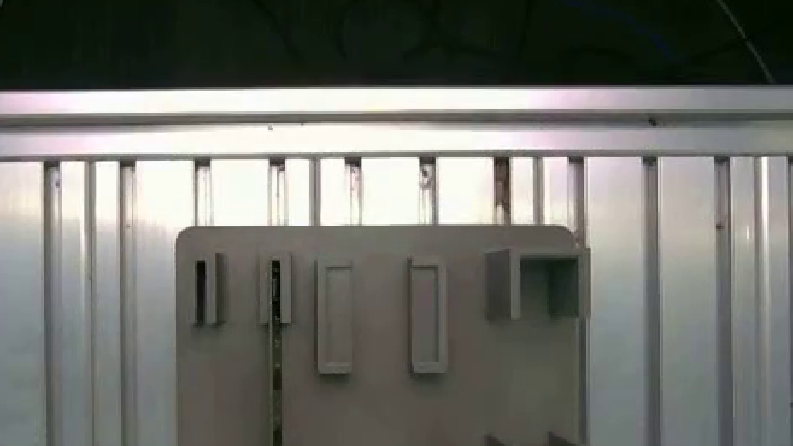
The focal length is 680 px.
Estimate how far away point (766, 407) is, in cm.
35.8
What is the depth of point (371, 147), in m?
0.358
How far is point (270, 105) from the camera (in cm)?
35.6
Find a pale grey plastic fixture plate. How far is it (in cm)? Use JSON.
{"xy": [431, 339], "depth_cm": 34.2}
